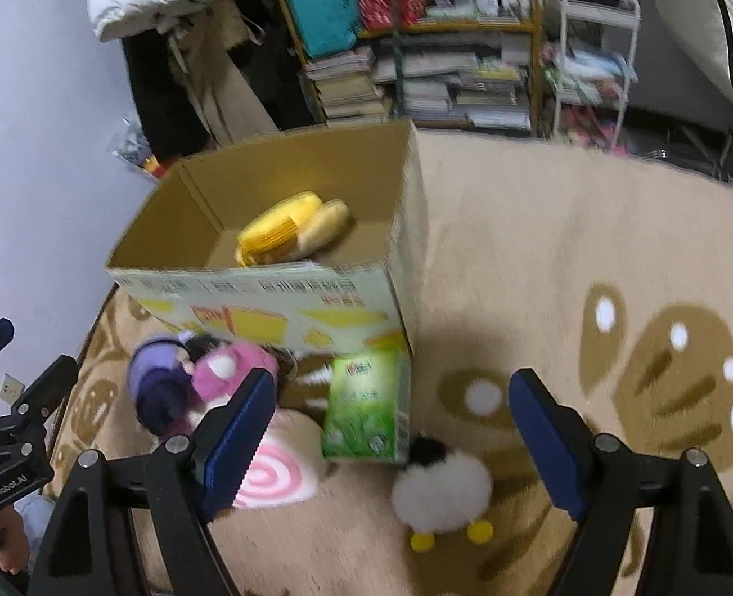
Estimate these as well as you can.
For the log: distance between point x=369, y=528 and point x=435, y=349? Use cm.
14.5

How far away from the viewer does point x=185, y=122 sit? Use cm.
84.8

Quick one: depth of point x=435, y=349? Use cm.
26.2

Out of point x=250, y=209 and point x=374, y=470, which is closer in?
point x=374, y=470

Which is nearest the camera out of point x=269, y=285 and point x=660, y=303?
point x=269, y=285

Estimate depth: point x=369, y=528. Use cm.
20.5

